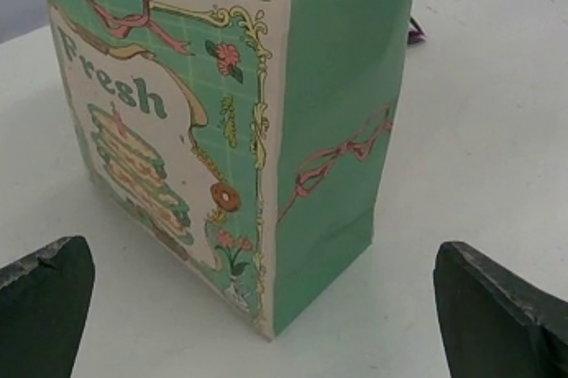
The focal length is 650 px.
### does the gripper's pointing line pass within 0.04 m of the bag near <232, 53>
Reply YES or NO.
NO

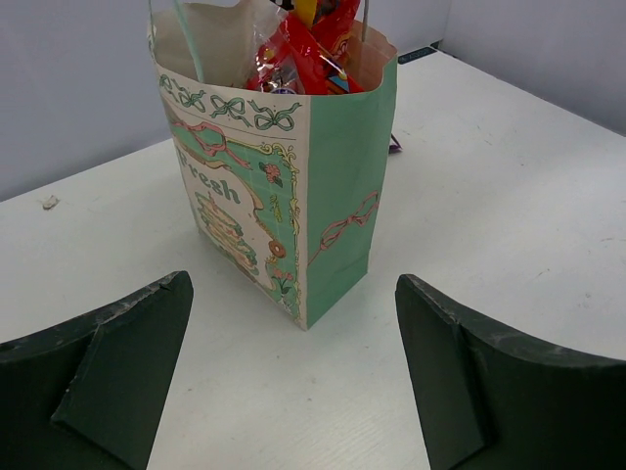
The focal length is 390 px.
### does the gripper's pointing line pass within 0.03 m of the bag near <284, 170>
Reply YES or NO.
NO

